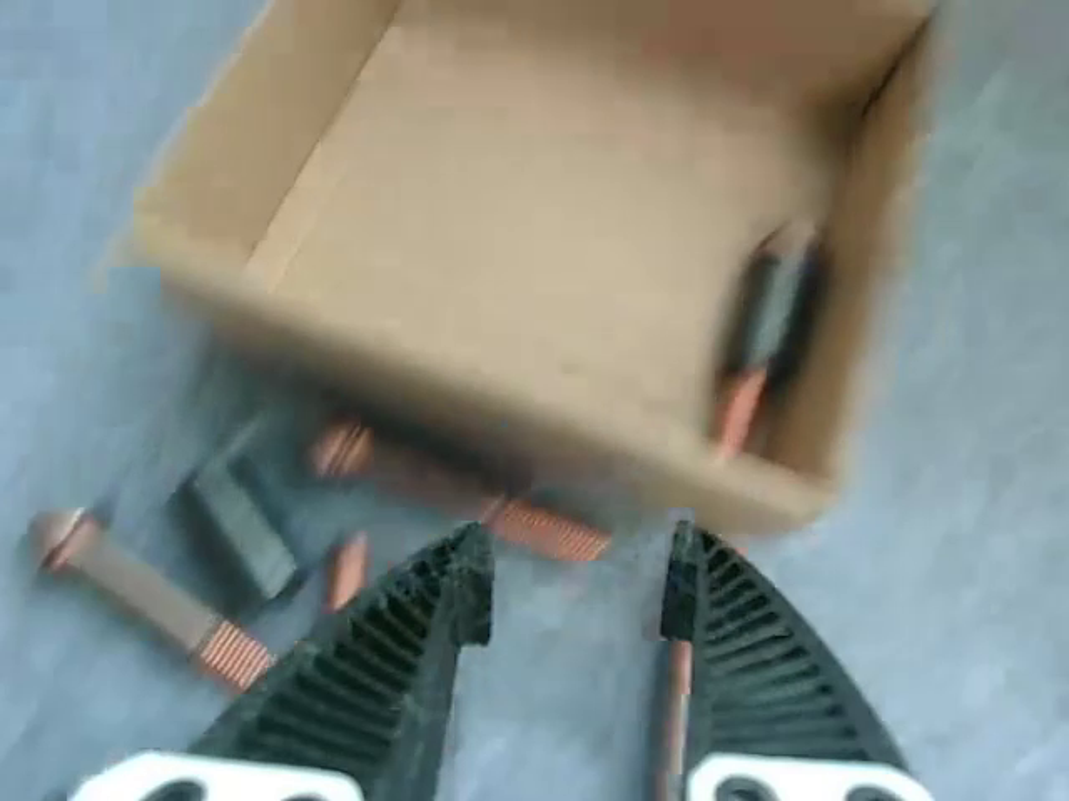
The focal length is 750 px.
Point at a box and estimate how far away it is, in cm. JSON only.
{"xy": [485, 209], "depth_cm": 21.5}
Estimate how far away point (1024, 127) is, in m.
0.241
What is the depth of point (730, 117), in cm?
23.0
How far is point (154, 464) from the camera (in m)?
0.188
